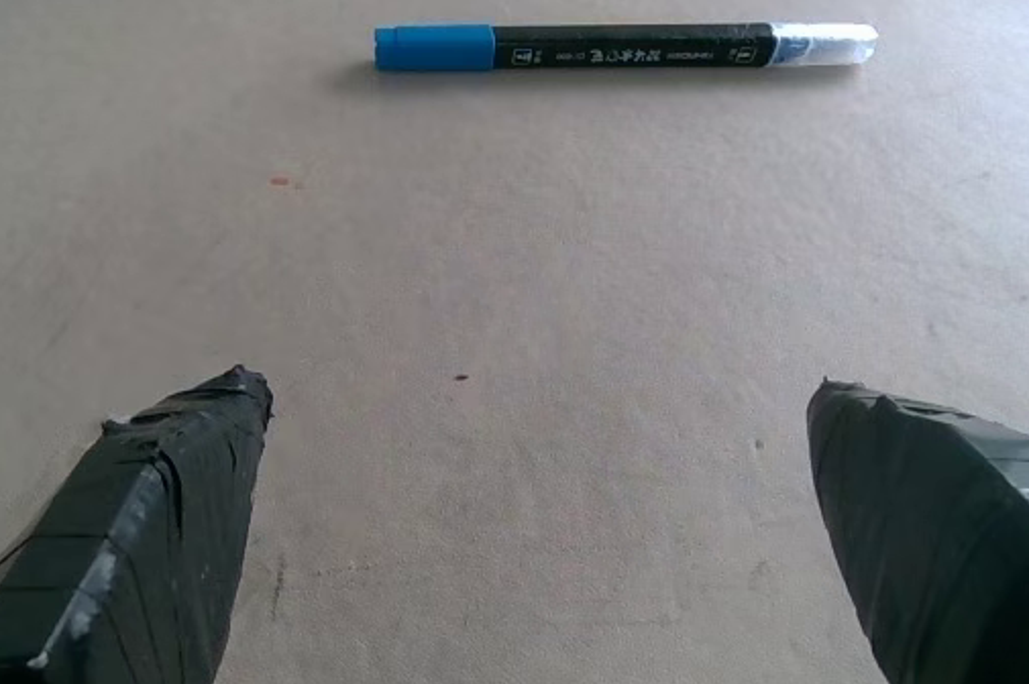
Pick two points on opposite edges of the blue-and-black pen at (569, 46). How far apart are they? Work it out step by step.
True size ~ 14.4 cm
Edges: (375, 48), (875, 45)
Size in pixels = sqrt((875 - 375)**2 + (48 - 45)**2) = 500 px
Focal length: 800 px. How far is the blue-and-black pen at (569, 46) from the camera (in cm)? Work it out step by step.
Distance from the camera = focal length * true size / size in pixels = 800 * 14.4 / 500 = 23.0 cm
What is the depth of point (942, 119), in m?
0.218
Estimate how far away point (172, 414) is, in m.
0.084
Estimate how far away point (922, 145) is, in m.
0.211
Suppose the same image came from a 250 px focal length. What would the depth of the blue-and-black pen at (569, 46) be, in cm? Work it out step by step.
Distance from the camera = focal length * true size / size in pixels = 250 * 14.4 / 500 = 7.2 cm
